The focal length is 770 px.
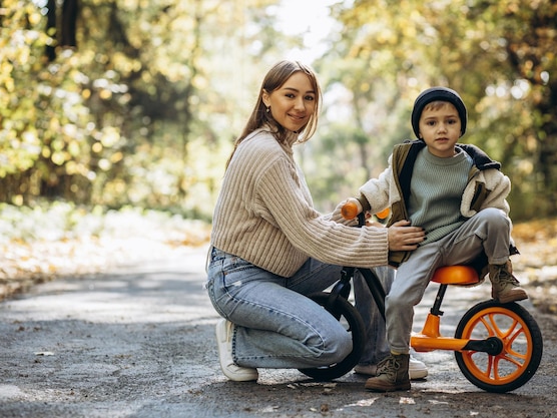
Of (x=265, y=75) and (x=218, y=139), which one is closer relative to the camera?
(x=265, y=75)

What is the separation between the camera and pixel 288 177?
400 cm

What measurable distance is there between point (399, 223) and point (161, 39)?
2047 centimetres

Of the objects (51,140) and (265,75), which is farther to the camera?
(51,140)

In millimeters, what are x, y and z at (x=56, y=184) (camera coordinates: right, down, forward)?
(-5305, -575, 18396)

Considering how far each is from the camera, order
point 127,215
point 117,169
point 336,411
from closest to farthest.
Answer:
point 336,411 → point 127,215 → point 117,169

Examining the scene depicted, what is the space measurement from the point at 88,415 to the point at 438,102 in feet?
7.30

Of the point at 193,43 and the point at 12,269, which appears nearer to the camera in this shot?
the point at 12,269

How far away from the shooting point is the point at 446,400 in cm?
366

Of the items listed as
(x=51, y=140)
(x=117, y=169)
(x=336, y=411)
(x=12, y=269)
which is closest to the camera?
(x=336, y=411)

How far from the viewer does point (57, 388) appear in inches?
150

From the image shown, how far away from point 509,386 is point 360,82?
2704cm

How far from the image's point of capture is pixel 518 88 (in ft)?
60.0

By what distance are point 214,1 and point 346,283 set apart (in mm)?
21534

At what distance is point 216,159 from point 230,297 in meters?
24.4

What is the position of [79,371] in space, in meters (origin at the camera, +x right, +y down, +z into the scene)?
(-1.10, 0.90, 4.24)

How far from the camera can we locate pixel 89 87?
20.1 m

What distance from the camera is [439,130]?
3.83 meters

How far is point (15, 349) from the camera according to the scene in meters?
4.76

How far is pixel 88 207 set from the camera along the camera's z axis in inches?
666

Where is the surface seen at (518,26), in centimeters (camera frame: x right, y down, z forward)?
(438, -333, 1401)

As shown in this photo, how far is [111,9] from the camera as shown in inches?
837

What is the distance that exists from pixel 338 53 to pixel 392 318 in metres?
35.2
